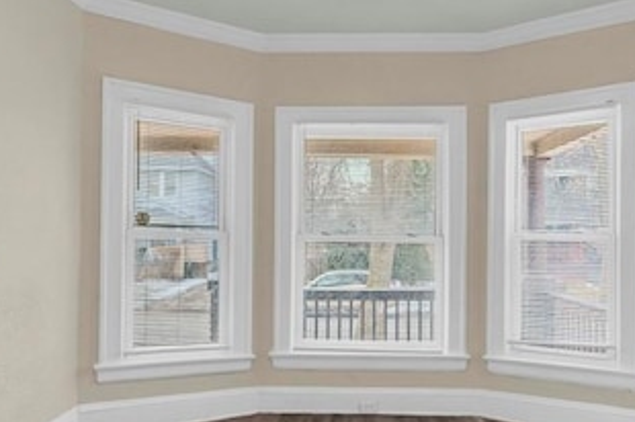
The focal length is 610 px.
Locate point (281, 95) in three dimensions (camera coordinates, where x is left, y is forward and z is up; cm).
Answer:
(23, 413, 77)

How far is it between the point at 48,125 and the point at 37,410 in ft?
4.78

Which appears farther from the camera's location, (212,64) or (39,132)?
(212,64)

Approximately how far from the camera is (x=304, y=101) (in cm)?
410

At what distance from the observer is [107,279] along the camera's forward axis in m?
3.68

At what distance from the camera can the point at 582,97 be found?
3.54m

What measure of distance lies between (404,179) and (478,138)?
555mm

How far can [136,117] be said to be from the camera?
3.86 meters

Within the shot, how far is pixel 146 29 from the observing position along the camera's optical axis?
383 cm

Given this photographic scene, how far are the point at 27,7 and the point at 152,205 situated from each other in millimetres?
1303

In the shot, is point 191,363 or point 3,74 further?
point 191,363

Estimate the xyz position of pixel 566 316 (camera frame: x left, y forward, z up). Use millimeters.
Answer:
(-1547, 3630, -655)

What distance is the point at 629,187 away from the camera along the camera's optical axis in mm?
3373

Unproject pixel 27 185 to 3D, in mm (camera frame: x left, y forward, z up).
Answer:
(1402, 3101, 121)

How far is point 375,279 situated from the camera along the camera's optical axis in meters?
4.08

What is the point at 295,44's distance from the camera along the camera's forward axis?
4.11m

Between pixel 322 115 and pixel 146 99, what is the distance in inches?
43.5

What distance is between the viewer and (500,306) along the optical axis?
150 inches

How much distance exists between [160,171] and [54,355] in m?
1.25

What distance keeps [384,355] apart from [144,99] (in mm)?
2216

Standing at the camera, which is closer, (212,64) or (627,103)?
(627,103)
